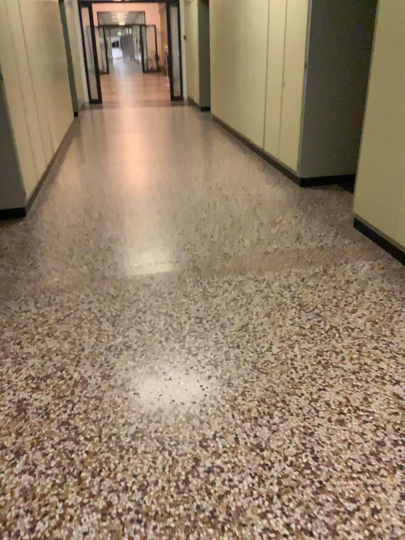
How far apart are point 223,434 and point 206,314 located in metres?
0.88

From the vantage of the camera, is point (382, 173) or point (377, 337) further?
point (382, 173)

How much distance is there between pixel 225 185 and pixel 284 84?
1256mm

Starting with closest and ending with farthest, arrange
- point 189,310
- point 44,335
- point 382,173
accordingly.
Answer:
point 44,335, point 189,310, point 382,173

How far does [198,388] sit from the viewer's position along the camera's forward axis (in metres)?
1.99

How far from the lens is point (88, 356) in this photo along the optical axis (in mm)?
2201

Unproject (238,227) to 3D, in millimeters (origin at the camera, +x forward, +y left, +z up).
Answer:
(3688, -301, 297)

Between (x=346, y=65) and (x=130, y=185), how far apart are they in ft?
7.91

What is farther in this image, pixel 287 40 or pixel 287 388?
pixel 287 40

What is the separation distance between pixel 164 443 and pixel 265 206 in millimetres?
2805

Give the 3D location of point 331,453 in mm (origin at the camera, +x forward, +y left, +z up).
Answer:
(1654, -476, -696)

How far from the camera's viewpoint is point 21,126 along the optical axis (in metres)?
4.04

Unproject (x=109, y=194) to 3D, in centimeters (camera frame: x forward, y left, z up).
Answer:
(456, 93, 71)

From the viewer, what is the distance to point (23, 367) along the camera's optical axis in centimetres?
213

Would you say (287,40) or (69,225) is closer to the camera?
(69,225)

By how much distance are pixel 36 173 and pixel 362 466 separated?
4191 mm

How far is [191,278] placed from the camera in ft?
9.59

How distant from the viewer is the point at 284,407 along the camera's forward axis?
187cm

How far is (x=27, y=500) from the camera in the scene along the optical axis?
4.95 ft

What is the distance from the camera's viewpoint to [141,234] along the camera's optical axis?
362 centimetres

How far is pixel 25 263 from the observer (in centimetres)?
316

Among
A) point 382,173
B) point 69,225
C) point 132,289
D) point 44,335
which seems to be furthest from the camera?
point 69,225

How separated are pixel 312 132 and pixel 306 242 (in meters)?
1.55
